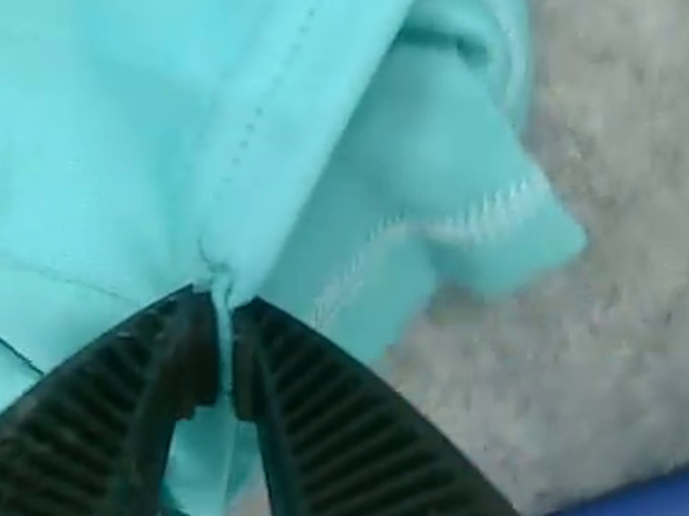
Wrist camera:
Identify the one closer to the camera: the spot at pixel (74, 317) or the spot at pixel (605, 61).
The spot at pixel (74, 317)
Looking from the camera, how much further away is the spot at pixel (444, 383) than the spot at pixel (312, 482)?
About 3.9 in
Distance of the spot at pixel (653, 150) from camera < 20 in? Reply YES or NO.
YES
